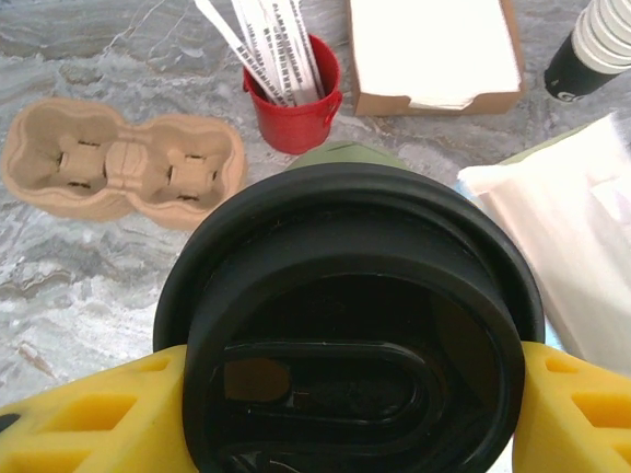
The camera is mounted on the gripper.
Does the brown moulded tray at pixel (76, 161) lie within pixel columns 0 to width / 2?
Yes

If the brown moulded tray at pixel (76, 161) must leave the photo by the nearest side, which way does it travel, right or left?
Left

